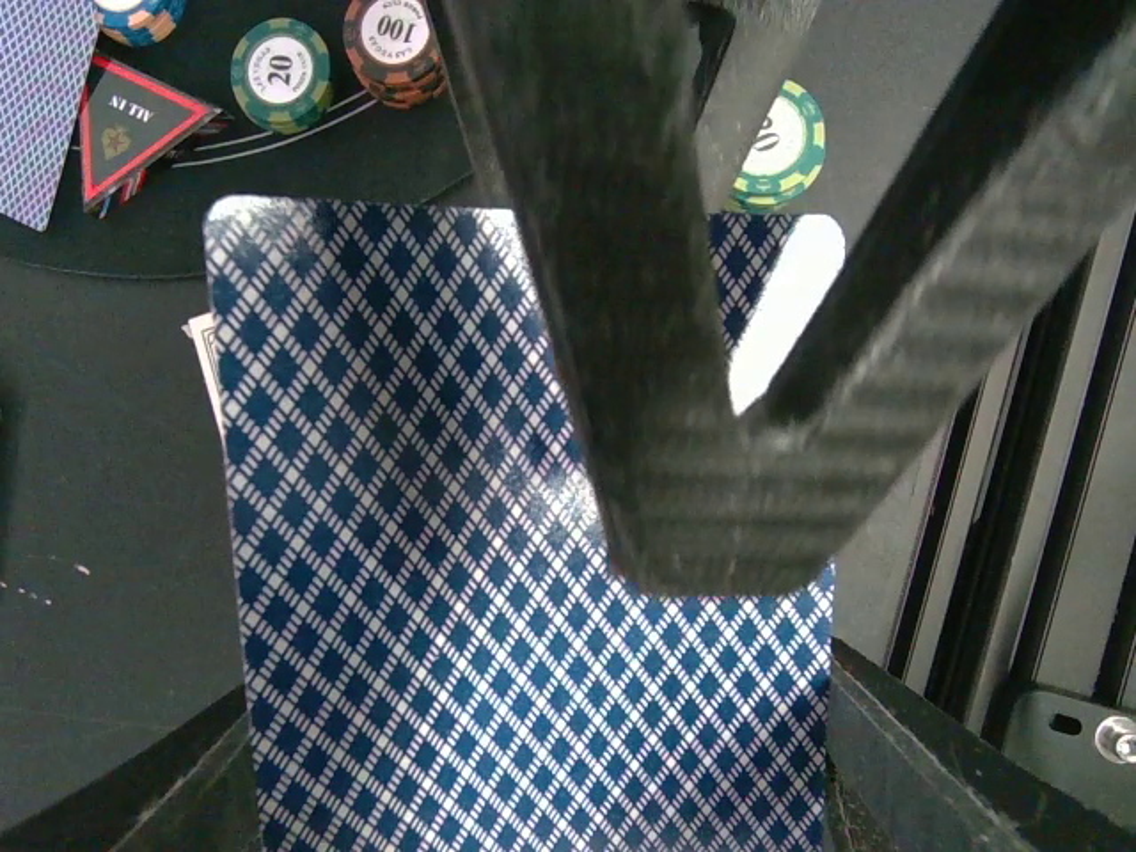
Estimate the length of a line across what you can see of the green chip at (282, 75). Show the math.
Real size ≈ 3.9 cm
Edge pixels: (231, 75), (329, 75)
Size in the image = 329 - 231 = 98 px
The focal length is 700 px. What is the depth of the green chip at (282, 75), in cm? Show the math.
Depth = focal length × real size / size in the image = 700 × 3.9 / 98 = 27.9 cm
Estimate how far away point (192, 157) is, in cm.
27.8
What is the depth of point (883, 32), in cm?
25.4
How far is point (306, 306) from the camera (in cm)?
6.1
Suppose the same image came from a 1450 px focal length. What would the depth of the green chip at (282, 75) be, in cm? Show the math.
Depth = focal length × real size / size in the image = 1450 × 3.9 / 98 = 57.7 cm
